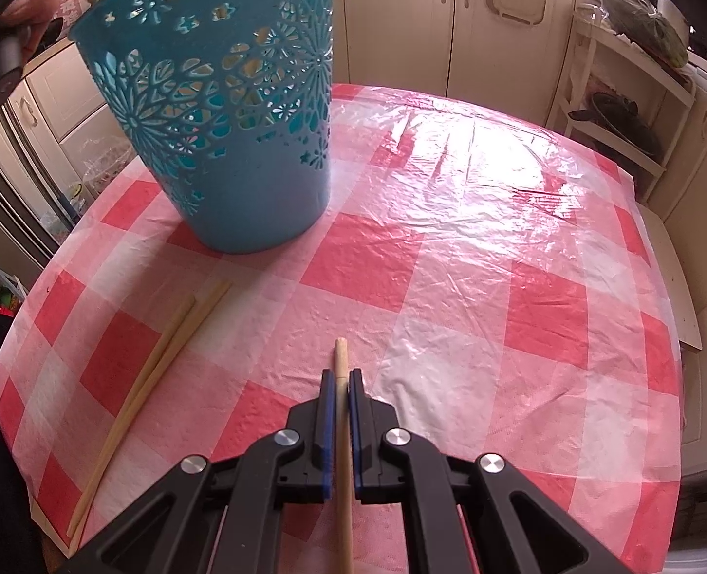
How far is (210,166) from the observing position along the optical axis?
0.368 feet

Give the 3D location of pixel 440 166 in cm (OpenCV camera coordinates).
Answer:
(6.7, -9.3, 21.0)

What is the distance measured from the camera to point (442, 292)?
0.151 meters

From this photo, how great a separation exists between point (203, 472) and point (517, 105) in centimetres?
116.3

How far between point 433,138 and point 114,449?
31.7cm

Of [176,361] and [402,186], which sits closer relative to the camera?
[176,361]

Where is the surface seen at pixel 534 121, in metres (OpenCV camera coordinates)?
(0.640, -0.593, 0.797)

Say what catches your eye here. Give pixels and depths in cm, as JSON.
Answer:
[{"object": "red-checked tablecloth", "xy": [440, 283], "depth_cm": 15.4}, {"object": "basket", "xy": [226, 122], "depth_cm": 9.7}]

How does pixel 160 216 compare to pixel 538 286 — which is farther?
pixel 160 216

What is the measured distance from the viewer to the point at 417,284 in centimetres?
15.4

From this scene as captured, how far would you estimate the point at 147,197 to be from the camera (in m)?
0.211

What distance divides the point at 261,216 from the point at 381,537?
0.528ft

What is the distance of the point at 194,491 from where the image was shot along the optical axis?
0.051 metres

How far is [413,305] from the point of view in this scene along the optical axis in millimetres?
148

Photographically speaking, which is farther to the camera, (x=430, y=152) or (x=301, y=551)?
(x=430, y=152)

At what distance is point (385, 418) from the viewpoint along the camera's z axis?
0.089 m

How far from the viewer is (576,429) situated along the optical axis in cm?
10.3

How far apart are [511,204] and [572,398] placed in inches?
5.32
